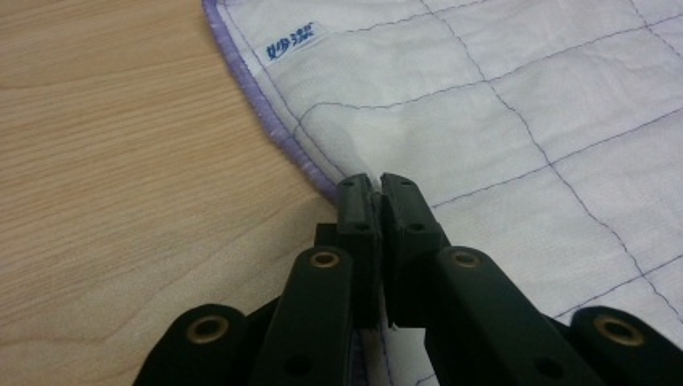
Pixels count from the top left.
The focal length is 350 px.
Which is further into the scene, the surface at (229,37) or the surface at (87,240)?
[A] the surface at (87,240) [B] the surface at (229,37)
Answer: B
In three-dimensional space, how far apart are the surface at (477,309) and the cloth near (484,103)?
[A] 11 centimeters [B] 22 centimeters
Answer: A
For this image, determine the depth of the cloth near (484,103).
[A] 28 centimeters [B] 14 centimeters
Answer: B
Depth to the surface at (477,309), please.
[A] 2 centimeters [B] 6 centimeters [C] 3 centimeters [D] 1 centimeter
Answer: B
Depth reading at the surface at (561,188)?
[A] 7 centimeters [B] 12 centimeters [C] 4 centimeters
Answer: B
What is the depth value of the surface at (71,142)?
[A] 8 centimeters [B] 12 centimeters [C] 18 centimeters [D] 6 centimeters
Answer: B
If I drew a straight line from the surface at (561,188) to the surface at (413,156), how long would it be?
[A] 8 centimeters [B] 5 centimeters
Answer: B
